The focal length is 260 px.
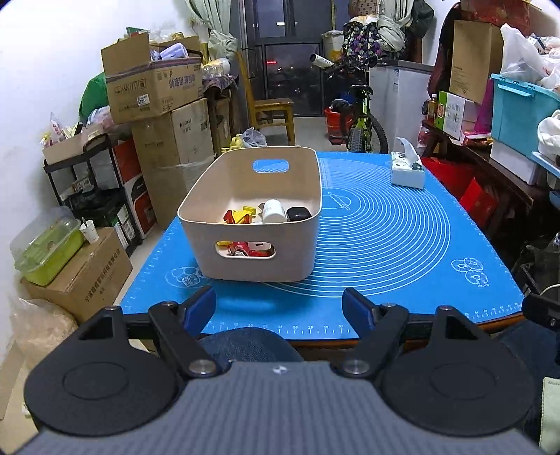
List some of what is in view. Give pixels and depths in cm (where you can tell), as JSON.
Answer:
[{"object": "blue silicone baking mat", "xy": [385, 245], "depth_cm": 43.9}, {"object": "small black rounded case", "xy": [298, 213], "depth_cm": 49.5}, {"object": "table", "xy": [504, 320]}, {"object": "beige rectangular plastic bin", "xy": [250, 210], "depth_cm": 52.8}, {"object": "white cylindrical bottle", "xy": [273, 211], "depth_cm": 40.4}]

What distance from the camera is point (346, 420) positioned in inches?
1.60

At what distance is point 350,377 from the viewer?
55mm

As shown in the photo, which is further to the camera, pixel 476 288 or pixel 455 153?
pixel 455 153

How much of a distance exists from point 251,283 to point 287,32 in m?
3.296

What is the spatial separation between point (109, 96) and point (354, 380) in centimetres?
122.7

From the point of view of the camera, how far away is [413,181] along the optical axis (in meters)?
0.604

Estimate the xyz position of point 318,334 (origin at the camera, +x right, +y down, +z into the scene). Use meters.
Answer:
(0.047, 0.131, 0.306)

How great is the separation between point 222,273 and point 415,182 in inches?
20.54

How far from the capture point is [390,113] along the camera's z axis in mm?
1545

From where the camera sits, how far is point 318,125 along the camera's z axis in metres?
2.927

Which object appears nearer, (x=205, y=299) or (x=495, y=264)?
(x=205, y=299)

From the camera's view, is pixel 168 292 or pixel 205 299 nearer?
pixel 205 299

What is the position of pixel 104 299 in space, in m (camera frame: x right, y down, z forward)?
(-0.700, 0.278, 0.844)

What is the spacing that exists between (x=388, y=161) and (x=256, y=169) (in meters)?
0.451

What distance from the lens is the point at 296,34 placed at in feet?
8.403

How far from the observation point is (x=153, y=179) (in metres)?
1.150

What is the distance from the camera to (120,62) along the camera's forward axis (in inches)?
29.08
